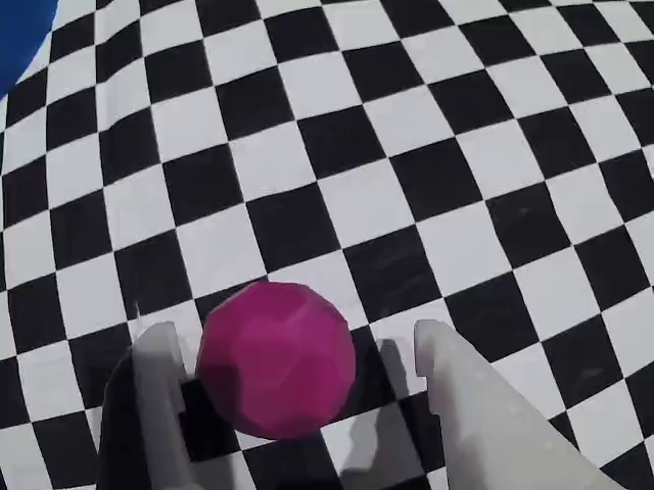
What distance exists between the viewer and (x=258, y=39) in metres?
0.16

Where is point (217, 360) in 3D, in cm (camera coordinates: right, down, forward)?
(-2.9, 2.3, 10.4)

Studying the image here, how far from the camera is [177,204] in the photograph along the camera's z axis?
14.4cm

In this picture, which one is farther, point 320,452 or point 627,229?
point 627,229

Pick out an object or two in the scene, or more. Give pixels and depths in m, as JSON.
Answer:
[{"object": "pink ball", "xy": [277, 360], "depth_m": 0.102}]

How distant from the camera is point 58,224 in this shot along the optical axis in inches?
5.52

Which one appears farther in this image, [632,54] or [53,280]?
[632,54]

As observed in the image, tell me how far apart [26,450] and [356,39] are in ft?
0.53

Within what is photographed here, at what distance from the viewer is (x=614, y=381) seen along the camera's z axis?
0.13 meters

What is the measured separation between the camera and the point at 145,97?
0.15 metres

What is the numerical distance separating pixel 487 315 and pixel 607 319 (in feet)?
0.12

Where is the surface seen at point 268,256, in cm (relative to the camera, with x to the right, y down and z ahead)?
(-2.5, 0.4, 14.0)

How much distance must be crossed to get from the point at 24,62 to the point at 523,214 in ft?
0.59

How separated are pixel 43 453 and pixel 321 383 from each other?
87 millimetres

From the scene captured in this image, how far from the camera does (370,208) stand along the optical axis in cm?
14.6

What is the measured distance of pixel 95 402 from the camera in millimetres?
124

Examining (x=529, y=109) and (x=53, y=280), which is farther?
(x=529, y=109)

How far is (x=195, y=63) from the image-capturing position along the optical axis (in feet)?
0.52
